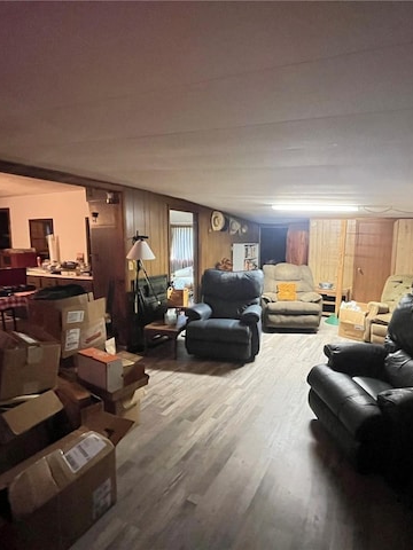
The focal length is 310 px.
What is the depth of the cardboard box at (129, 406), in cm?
234.8
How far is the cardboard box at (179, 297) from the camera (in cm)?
425.8
